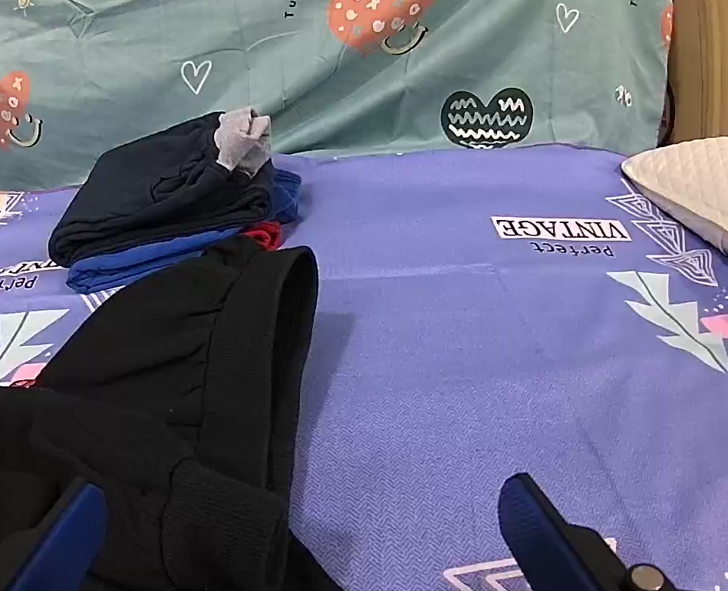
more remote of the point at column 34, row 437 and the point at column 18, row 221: point at column 18, row 221
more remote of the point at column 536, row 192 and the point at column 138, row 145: point at column 536, row 192
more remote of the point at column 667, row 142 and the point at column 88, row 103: point at column 667, row 142
